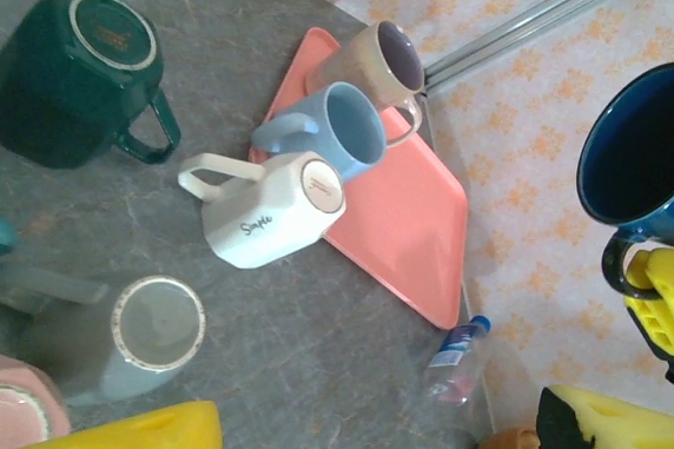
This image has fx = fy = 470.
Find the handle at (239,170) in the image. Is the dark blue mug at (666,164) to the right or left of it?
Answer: right
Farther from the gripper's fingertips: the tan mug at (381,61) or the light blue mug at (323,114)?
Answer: the tan mug
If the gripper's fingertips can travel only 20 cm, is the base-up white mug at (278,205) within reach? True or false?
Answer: false
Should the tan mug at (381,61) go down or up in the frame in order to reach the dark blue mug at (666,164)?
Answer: down
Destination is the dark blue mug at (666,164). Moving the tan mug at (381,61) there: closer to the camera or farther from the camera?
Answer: closer
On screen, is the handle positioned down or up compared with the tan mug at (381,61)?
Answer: down
